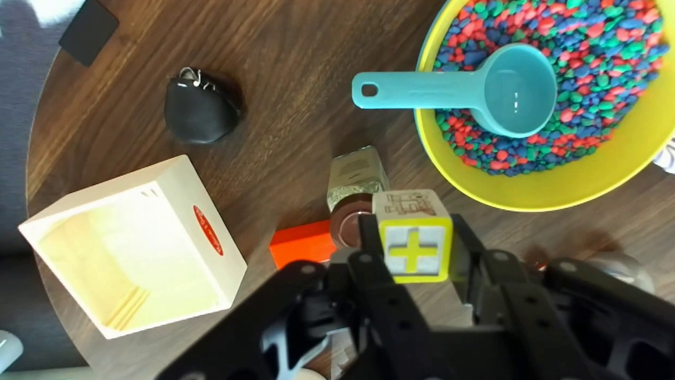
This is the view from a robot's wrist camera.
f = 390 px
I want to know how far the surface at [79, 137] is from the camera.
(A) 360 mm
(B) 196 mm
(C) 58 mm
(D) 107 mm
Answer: A
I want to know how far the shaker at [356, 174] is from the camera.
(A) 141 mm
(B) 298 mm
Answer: B
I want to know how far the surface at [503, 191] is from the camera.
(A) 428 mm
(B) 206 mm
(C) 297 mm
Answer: C
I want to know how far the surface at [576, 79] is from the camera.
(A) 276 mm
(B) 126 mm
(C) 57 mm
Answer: A
